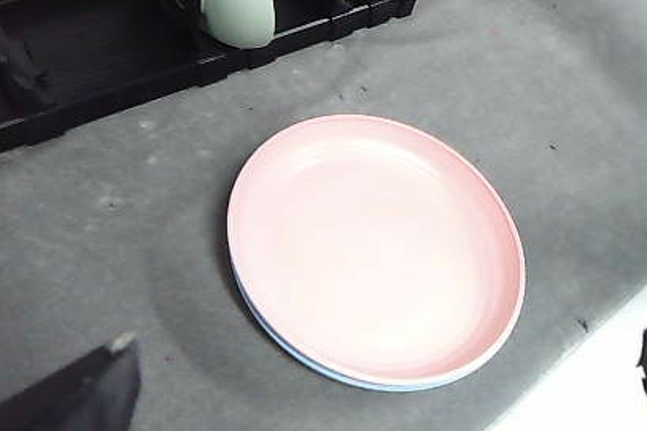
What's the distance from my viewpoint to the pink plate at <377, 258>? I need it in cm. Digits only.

48.4

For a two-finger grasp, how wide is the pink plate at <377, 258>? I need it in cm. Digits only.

19.9

